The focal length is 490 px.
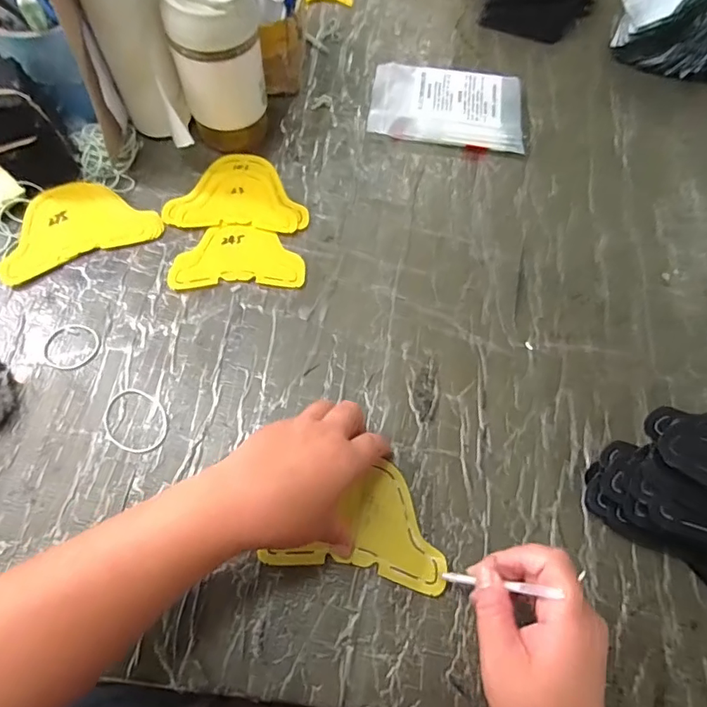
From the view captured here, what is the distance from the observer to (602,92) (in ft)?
1.934

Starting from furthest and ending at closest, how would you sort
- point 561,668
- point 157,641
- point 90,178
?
point 90,178, point 157,641, point 561,668

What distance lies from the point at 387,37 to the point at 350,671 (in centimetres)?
68.4

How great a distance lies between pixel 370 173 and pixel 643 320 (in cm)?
31.7

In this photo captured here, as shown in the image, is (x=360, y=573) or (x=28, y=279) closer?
(x=360, y=573)

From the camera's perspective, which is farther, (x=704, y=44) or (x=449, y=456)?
(x=704, y=44)

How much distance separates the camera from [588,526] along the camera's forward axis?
392 millimetres

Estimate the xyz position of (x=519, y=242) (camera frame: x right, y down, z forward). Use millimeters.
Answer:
(172, -115, 504)

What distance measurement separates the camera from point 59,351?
43.4 centimetres

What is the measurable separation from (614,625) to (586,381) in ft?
0.644

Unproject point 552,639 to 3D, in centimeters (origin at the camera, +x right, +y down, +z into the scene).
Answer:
(10.9, 15.7, 26.7)

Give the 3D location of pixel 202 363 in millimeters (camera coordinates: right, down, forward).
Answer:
(-136, 9, 436)

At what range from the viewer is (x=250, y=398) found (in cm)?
42.5

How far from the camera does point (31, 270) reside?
0.459 meters

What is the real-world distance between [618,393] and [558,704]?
0.269 m

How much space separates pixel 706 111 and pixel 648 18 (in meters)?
0.132

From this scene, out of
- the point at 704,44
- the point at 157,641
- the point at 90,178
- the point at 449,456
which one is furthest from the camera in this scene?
the point at 704,44

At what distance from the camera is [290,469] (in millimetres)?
309

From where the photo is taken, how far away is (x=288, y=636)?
0.351m

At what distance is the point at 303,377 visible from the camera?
436mm

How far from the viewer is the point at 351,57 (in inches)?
23.60

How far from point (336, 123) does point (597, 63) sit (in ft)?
1.129

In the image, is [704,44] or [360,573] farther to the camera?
[704,44]
